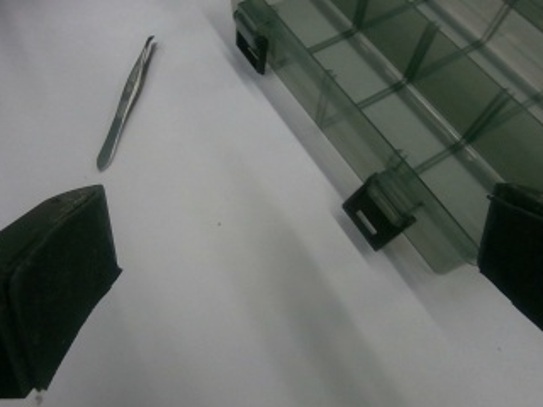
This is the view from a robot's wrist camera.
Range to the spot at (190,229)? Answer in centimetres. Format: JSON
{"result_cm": 17.7}
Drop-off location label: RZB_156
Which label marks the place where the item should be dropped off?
RZB_156
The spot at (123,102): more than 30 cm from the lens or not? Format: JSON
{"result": false}
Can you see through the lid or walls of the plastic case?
Yes, the plastic is see-through.
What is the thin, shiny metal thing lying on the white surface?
A pair of tweezers
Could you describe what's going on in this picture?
A pair of metal tweezers lies on a plain white surface, near a greenish see-through plastic case with compartments and black latches. Two dark gripper fingers reach in from the left and right edges.
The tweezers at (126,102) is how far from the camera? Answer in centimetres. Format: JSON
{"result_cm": 20.4}
